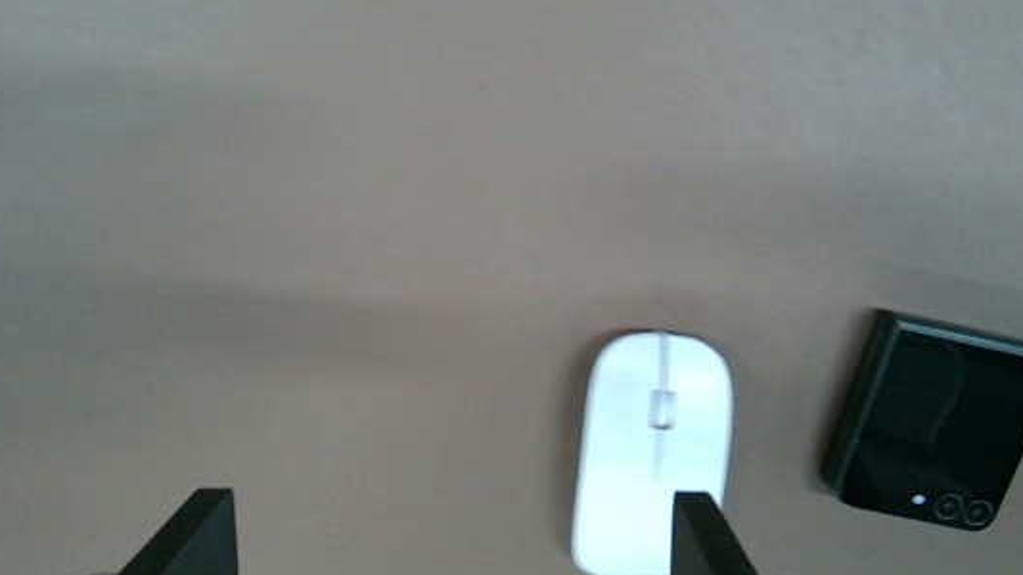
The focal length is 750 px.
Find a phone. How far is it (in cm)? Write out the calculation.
Pixel: (939, 420)
Opposite edges: (903, 517), (972, 332)
Size in the image = √((972 − 903)² + (517 − 332)²) = 197 px
Physical size ≈ 8.3 cm
Depth = focal length × physical size ÷ size in the image = 750 × 8.3 ÷ 197 = 31.6 cm
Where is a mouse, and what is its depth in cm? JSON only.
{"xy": [654, 426], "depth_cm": 28.8}
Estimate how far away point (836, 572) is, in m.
0.328
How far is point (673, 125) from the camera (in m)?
0.285
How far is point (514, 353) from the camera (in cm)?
30.5
